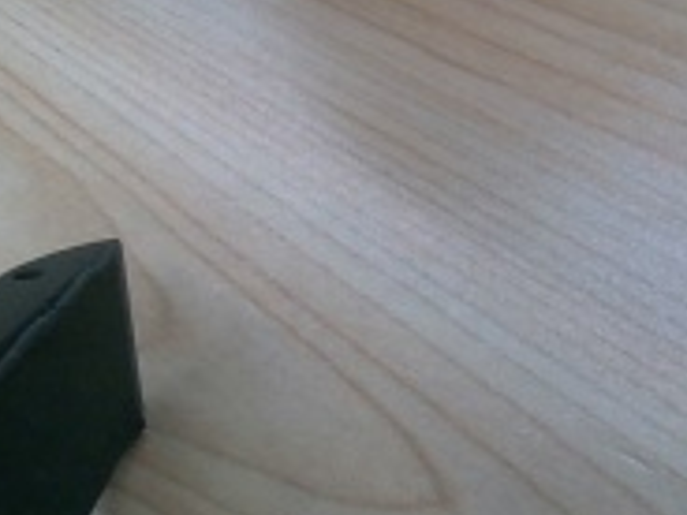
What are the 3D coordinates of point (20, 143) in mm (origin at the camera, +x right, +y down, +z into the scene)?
(-47, -17, 125)

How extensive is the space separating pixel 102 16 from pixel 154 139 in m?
0.027

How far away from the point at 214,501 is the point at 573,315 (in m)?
0.050

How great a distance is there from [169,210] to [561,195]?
0.182 feet

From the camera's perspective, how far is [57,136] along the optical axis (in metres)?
0.125

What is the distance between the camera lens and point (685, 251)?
0.108m

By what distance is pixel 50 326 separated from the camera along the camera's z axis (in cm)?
7.2

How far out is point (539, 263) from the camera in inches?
4.29

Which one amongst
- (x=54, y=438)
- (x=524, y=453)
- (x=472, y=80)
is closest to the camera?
(x=54, y=438)

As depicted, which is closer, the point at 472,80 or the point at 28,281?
the point at 28,281

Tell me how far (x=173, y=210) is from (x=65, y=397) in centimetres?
4.7

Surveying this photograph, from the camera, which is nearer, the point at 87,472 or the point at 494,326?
the point at 87,472

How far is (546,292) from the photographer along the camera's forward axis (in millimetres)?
107

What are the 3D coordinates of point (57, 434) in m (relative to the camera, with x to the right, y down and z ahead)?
(-0.024, 0.015, 0.074)

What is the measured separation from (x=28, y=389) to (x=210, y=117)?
0.064 meters

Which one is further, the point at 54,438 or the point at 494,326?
the point at 494,326

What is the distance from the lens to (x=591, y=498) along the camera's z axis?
96mm

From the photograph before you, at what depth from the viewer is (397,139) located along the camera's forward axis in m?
0.119

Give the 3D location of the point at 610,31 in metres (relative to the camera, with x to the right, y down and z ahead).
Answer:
(0.043, -0.036, 0.124)

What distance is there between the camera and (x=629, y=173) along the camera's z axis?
0.372 feet

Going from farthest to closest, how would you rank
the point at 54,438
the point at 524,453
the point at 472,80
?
the point at 472,80 → the point at 524,453 → the point at 54,438

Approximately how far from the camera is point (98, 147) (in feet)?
0.405

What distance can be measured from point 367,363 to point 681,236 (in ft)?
0.153
